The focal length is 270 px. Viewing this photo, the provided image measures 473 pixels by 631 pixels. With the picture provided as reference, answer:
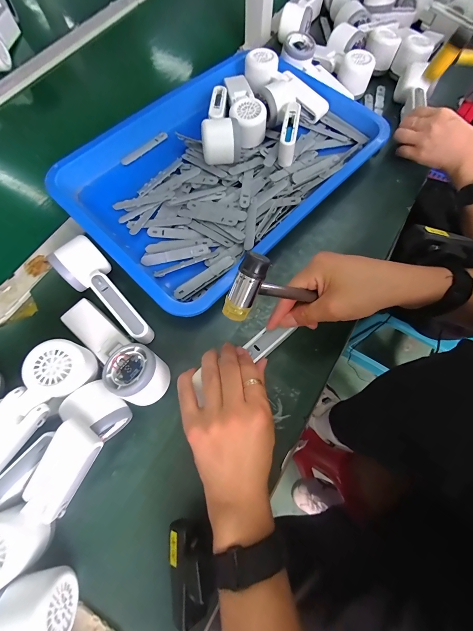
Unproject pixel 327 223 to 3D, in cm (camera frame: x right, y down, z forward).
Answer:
(14.4, -14.4, 43.0)

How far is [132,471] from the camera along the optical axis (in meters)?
0.320

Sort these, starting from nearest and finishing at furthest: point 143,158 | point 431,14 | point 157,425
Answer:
1. point 157,425
2. point 143,158
3. point 431,14

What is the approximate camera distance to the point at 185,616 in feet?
0.740

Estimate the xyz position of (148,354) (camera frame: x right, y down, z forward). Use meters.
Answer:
(-0.095, 0.042, 0.294)

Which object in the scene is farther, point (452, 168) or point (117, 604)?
point (452, 168)

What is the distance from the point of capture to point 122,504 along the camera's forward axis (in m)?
0.310

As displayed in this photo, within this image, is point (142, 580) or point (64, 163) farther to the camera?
point (64, 163)

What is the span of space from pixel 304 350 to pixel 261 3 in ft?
2.176

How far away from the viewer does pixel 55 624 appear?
9.27 inches

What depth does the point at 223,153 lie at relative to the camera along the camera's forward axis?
1.335 ft

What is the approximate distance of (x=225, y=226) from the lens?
39.7 cm

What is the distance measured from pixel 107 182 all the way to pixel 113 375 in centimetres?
33.1

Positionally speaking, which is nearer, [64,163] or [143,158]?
[64,163]

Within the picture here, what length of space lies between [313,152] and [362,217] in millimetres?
137

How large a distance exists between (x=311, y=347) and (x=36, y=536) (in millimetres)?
346

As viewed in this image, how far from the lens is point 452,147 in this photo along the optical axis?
0.395 metres

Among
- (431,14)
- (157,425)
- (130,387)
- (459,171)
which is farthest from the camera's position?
(431,14)

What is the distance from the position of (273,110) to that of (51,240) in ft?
1.331

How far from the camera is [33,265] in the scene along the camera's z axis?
1.291ft

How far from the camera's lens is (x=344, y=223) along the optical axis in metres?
0.436

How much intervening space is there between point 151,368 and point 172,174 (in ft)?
1.044

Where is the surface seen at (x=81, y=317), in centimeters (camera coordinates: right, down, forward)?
(-19.4, 0.3, 34.3)
